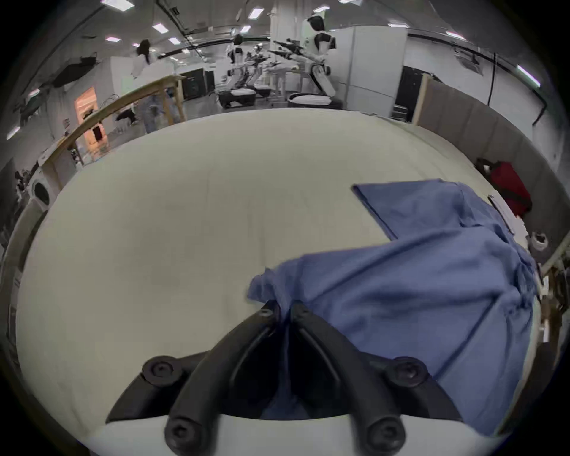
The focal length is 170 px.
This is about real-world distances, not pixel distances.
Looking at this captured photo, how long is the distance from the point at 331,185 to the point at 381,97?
282.0cm

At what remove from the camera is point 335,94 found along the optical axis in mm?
1702

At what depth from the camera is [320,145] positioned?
26.2 cm

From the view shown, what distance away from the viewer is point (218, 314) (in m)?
0.10

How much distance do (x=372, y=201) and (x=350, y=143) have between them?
17.5 cm

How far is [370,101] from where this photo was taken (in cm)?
195.3

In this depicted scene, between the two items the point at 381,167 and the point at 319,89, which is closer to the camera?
the point at 381,167

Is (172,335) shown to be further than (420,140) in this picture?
No

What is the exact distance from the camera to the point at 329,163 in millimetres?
223

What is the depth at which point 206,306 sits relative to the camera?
0.318ft

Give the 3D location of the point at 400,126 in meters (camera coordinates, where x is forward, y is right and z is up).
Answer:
(0.548, 0.514, 0.457)

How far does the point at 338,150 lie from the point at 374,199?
0.12 metres

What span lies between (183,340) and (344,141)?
0.37 metres

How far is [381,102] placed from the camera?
1785 mm

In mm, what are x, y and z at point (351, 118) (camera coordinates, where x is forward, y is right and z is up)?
(461, 221, 372)

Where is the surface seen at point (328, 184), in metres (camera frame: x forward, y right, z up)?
(0.190, 0.051, 0.052)

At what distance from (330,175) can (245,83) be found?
3458 mm

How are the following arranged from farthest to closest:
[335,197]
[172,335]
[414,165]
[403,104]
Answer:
[403,104] > [414,165] > [335,197] > [172,335]

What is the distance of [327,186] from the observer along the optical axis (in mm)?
186

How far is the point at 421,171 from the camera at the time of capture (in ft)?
0.87

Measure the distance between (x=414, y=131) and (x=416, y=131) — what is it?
0.145 feet

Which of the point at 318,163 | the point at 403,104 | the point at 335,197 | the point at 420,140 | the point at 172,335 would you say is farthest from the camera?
the point at 403,104
